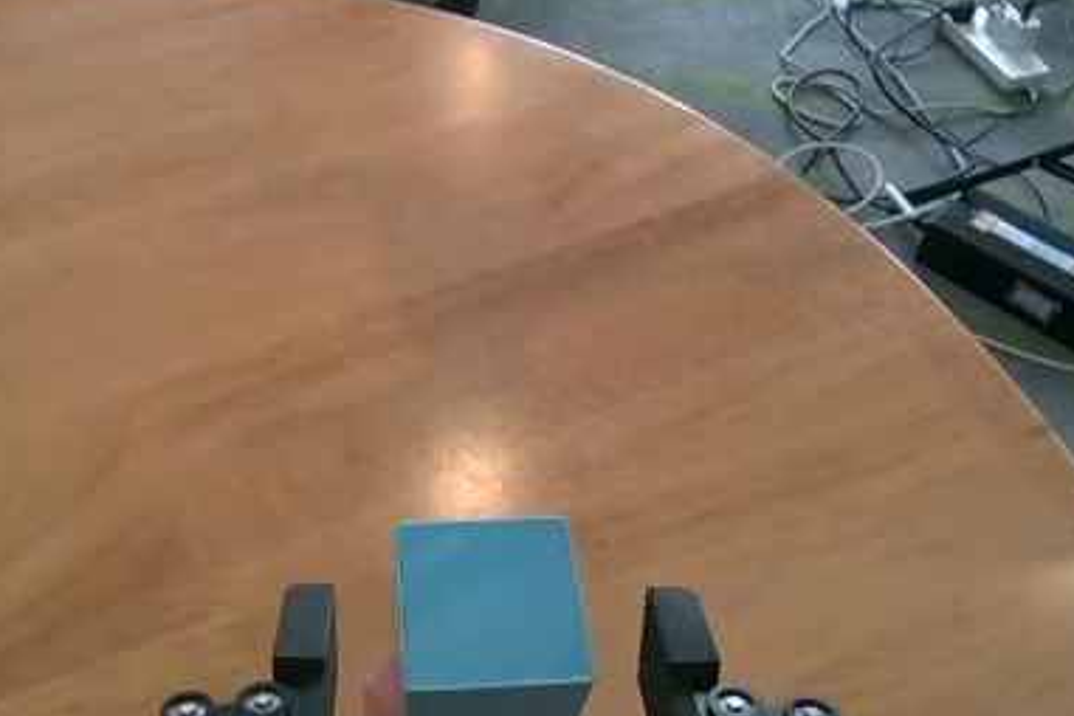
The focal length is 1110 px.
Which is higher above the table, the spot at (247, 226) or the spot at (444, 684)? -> The spot at (444, 684)
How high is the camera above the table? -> 0.255 m
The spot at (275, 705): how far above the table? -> 0.107 m
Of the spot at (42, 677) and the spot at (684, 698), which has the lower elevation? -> The spot at (42, 677)
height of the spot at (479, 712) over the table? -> 0.084 m
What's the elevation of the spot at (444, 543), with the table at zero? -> 0.092 m
